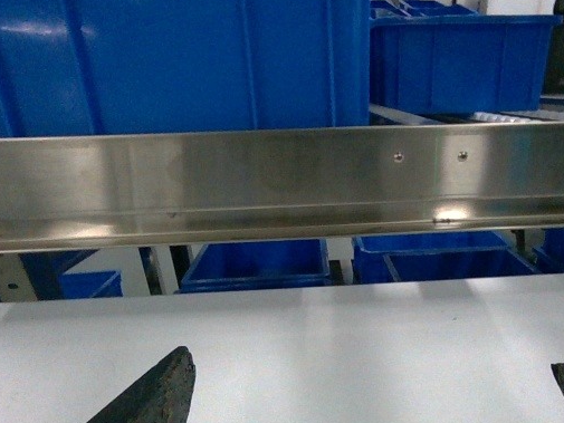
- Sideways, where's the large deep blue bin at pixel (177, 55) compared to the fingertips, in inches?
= left 5.6
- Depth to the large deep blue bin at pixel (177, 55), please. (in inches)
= 14.3
